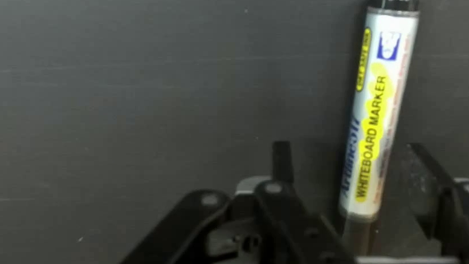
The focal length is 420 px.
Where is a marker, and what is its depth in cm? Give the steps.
Pixel: (392, 17)
Endpoints: (353, 104), (399, 111)
Apparent span = √((399 − 353)² + (111 − 104)²) = 47 px
Real span ≈ 1.8 cm
Distance from the camera = focal length × real span / apparent span = 420 × 1.8 / 47 = 16.1 cm
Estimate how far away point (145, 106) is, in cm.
17.8
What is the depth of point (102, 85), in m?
0.174
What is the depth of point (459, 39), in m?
0.170
